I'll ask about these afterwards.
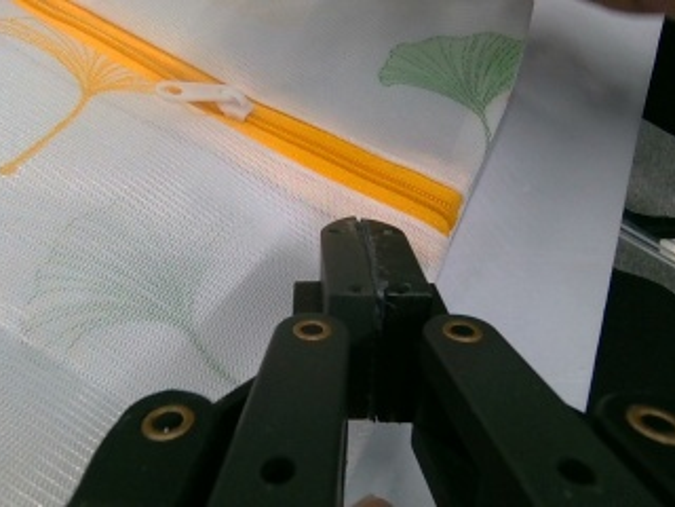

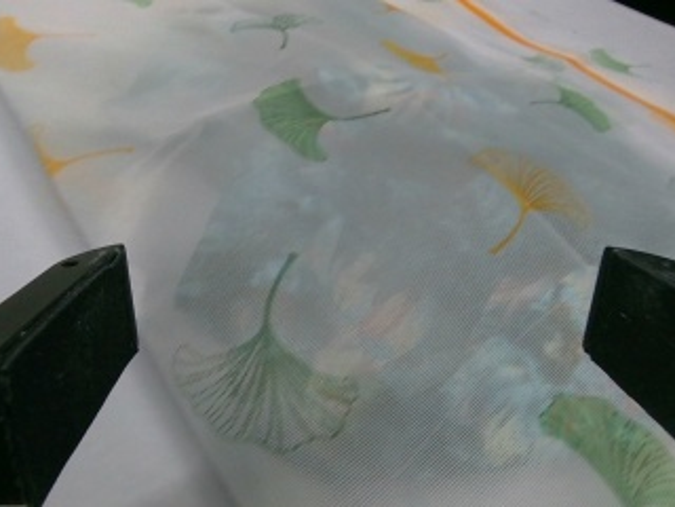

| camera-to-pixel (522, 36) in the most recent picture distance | 42.4 cm |
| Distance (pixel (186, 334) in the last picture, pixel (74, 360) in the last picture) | 9.7 cm |
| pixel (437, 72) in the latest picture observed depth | 28.2 cm |
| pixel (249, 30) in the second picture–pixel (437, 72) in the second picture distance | 11.6 cm |
